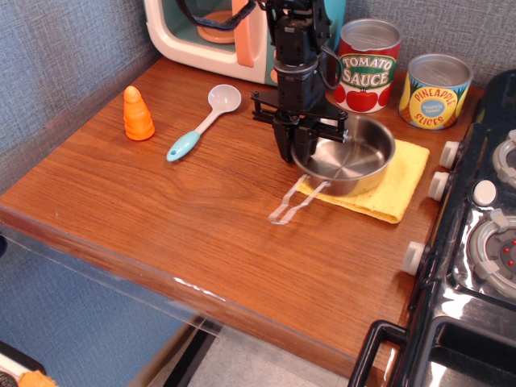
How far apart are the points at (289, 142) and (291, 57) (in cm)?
9.7
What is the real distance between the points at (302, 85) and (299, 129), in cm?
4.5
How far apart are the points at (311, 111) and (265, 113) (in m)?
0.056
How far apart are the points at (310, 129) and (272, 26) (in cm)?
9.9
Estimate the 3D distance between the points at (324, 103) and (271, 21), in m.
0.092
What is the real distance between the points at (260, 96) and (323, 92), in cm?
6.1
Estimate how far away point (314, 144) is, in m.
0.498
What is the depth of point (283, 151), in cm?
49.4
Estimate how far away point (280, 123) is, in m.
0.474
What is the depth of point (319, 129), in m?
0.463
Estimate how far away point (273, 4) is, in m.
0.382
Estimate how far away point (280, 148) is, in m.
0.494
